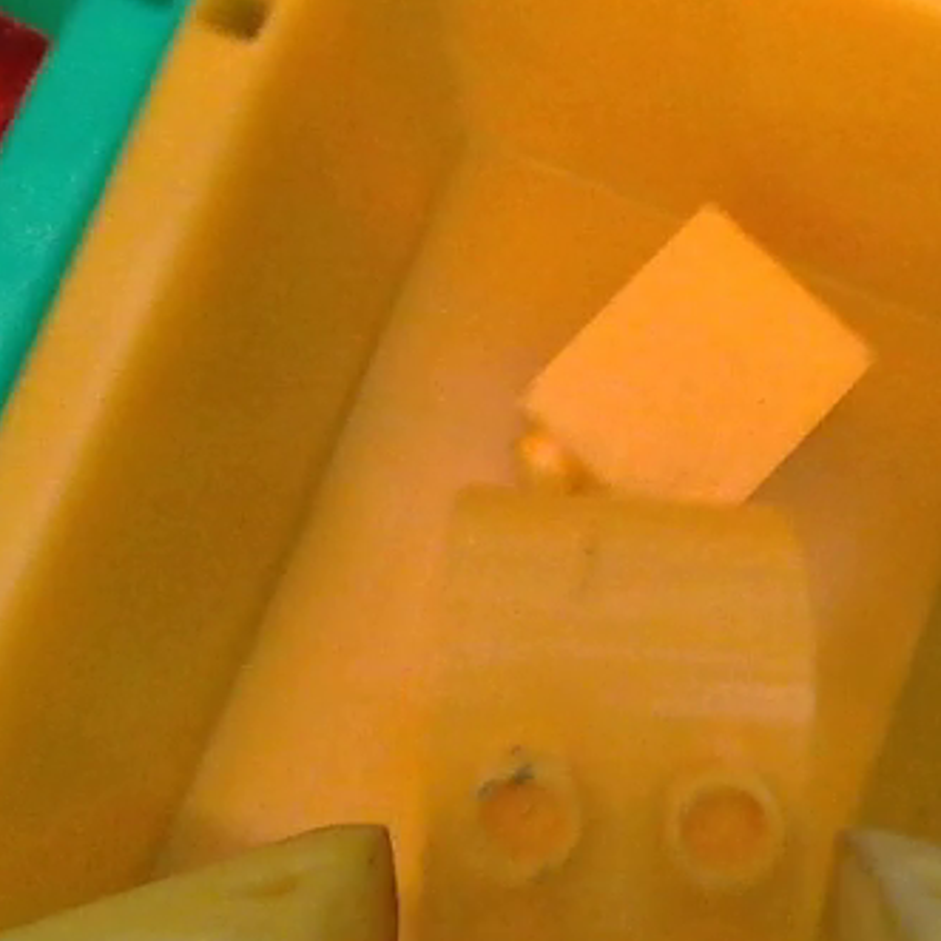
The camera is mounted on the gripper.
Should the gripper translate right or left in the image frame to increase separation from the yellow bin seen at (126, 370)?
right
The yellow brick seen at (621, 712) stays where it is. Does the yellow bin seen at (126, 370) need to move up or down in the image to get there?
down
Where is the yellow bin seen at (126, 370) relative to the yellow brick seen at (621, 712) in the image, left or right?
left
